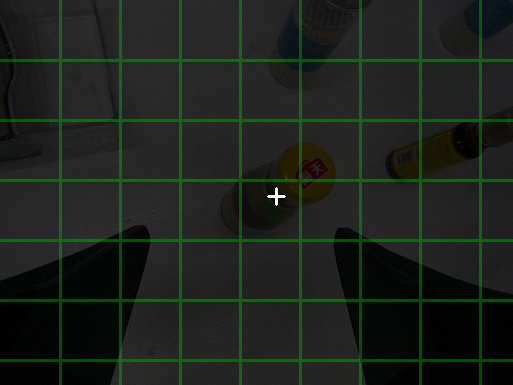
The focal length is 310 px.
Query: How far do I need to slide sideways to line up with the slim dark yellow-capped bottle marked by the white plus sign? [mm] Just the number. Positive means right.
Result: 19
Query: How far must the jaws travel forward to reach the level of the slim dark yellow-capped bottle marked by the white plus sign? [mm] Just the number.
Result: 33
